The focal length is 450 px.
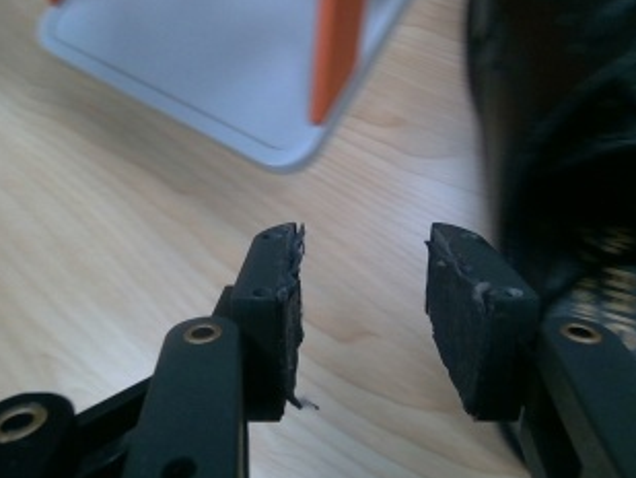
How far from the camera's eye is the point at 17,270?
0.953ft

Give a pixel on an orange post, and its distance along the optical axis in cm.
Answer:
(334, 52), 20.3 cm

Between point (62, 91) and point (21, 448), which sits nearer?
point (21, 448)

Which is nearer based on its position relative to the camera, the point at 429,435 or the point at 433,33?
the point at 429,435

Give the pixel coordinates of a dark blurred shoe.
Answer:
(614, 176)

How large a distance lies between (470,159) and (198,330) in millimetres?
177

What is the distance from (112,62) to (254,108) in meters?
0.117

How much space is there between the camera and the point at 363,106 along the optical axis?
0.238m

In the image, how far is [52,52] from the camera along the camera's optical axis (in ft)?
1.021

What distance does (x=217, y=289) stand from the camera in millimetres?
242

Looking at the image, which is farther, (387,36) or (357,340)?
(387,36)

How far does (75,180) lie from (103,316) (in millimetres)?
94

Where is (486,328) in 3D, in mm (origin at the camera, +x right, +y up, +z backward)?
(28, -15, -72)

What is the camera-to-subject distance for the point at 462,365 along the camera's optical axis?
0.270 feet

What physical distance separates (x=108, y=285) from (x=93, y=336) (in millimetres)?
30

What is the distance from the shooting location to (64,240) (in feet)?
0.931

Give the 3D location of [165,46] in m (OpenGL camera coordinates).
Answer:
(-0.095, 0.121, -0.281)

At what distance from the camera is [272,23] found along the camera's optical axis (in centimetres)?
25.7

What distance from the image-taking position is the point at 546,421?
0.069 m
